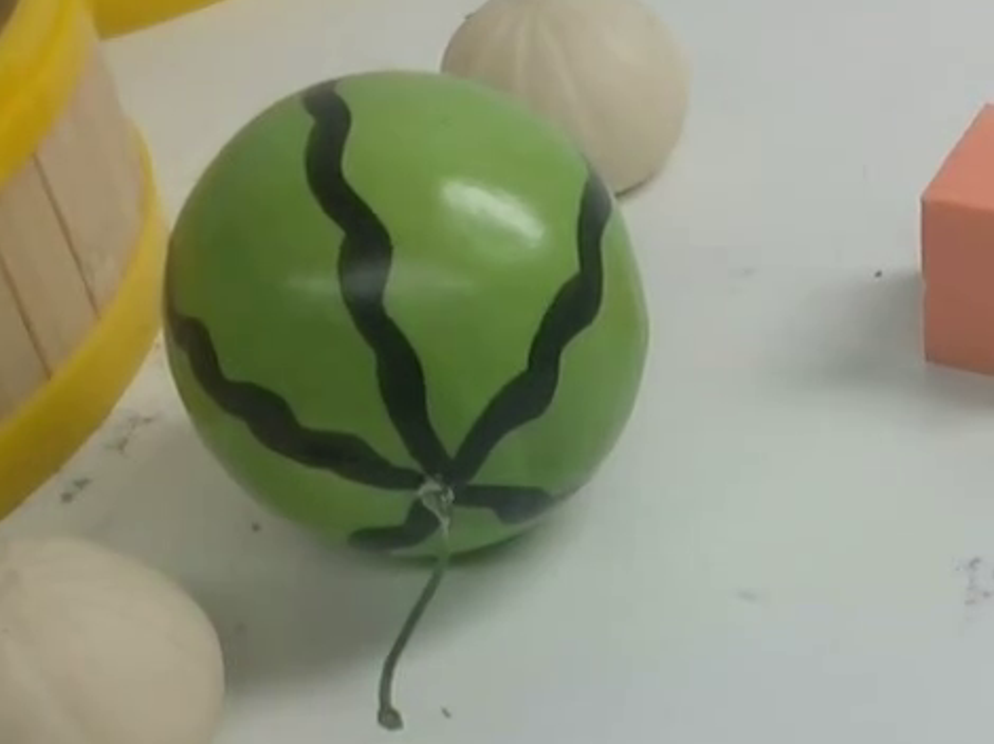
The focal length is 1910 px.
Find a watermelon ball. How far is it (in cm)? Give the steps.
Position in the image: (402, 286)
Endpoints: (272, 106), (535, 520)
Size in the image = sqrt((535 - 272)**2 + (520 - 106)**2) = 490 px
Actual size ~ 7.2 cm
Distance from the camera = focal length * actual size / size in the image = 1910 * 7.2 / 490 = 28.1 cm
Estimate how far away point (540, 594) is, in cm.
31.1
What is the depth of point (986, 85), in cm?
41.8
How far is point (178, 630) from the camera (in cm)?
27.7
